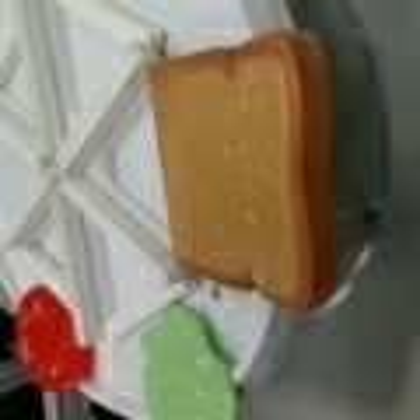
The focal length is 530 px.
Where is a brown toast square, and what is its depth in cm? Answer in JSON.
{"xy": [246, 166], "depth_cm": 16.7}
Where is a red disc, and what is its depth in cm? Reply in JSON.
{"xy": [47, 337], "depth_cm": 32.4}
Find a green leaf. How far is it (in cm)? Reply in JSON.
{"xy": [187, 369], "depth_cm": 23.9}
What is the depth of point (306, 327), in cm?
31.1
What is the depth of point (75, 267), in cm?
27.1
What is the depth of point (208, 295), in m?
0.231
